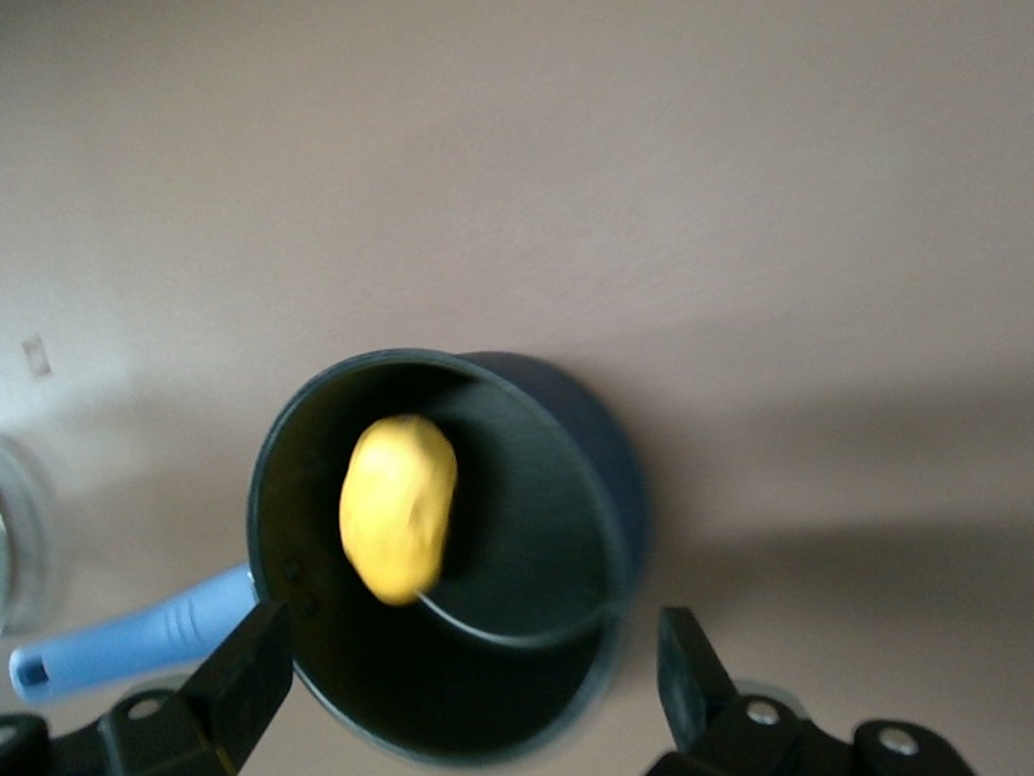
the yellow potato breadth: 5.1 centimetres
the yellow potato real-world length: 9.0 centimetres
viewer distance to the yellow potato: 28.6 centimetres
